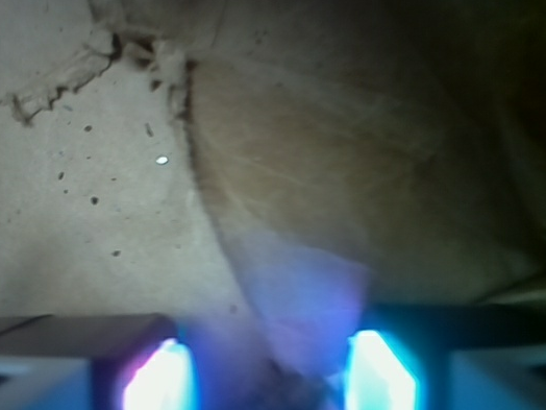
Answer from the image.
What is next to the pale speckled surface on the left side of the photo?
A wrinkled brownish sheet-like surface
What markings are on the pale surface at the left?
It has small, scattered dark specks.
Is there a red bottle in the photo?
No, there isn't.
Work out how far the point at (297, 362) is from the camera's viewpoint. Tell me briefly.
7 cm from the camera.
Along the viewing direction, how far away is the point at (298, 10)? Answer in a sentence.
It's roughly 8 cm from the lens.
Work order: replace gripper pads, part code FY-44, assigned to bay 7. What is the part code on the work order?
FY-44
